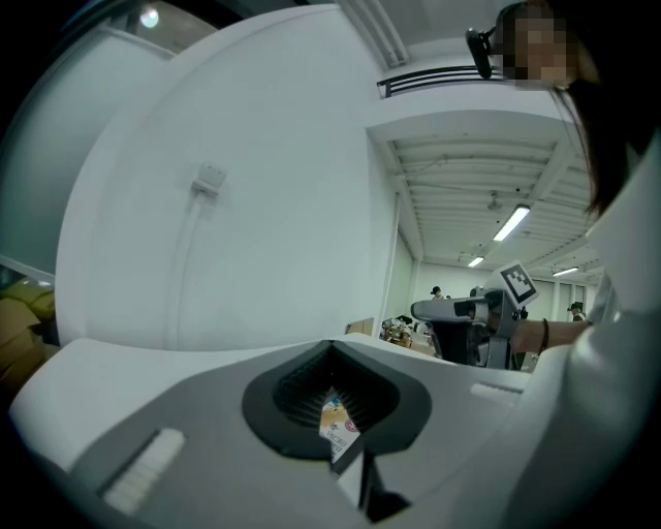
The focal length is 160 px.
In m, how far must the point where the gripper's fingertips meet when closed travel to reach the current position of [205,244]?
0.490

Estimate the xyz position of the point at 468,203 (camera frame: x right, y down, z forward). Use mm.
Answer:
(2297, -992, 1977)

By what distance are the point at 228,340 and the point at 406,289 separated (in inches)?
203.94

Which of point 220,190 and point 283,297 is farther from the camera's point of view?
point 283,297

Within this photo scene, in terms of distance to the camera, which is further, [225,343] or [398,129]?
[398,129]

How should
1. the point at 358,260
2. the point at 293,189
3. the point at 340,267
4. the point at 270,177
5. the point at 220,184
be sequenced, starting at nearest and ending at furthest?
the point at 220,184 < the point at 270,177 < the point at 293,189 < the point at 340,267 < the point at 358,260

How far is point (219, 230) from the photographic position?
428 millimetres

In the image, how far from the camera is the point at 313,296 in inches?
32.62

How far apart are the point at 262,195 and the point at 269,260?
252 millimetres

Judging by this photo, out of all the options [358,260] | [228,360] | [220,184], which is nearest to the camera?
[228,360]

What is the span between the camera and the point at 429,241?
155.96 inches

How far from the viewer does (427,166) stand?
1.561m

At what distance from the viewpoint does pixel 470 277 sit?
422.6 centimetres

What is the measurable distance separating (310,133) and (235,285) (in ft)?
2.645

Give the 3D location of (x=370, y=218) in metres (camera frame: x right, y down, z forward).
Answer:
(0.369, -0.402, 1.355)

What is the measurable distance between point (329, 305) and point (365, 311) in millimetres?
650

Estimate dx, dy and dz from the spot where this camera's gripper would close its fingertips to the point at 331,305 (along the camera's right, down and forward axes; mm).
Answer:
(2, 219, 866)

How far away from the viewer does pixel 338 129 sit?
85.2 cm

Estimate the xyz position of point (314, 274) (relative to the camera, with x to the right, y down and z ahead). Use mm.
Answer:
(-79, 61, 821)

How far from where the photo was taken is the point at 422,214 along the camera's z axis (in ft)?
9.189

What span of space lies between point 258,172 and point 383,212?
1.475 meters

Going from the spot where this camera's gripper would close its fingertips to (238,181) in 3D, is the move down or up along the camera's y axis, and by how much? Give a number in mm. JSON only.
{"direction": "up", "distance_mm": 332}

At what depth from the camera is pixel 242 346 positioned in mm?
505

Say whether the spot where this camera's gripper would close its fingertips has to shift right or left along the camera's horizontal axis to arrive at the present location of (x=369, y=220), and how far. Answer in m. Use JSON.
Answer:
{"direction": "right", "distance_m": 0.349}

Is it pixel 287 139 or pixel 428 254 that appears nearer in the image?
pixel 287 139

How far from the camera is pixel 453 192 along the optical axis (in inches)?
74.91

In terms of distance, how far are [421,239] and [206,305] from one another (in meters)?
4.738
